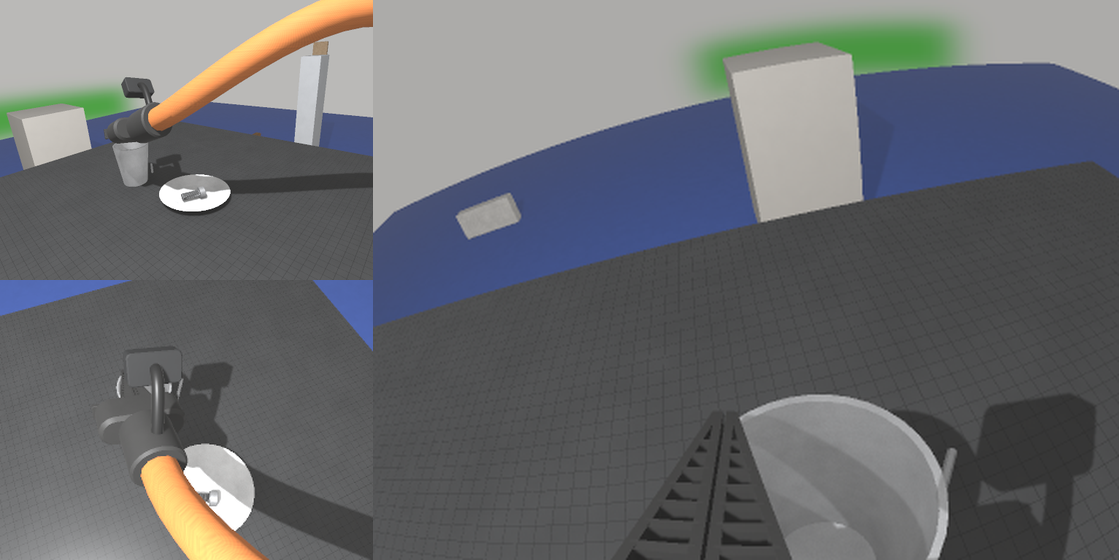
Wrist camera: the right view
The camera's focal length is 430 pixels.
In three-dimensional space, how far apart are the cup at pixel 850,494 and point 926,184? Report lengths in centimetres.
About 221.1 centimetres, straight-line.
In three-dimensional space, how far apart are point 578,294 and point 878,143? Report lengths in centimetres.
About 259.8 centimetres, straight-line.
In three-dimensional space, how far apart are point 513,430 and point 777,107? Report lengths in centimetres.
About 141.6 centimetres, straight-line.
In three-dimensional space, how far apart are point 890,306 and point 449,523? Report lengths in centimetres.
About 37.7 centimetres, straight-line.
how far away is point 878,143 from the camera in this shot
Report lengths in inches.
About 103.4 inches from the camera.
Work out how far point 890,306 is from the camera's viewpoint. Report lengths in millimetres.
The camera is 324 millimetres from point 890,306.
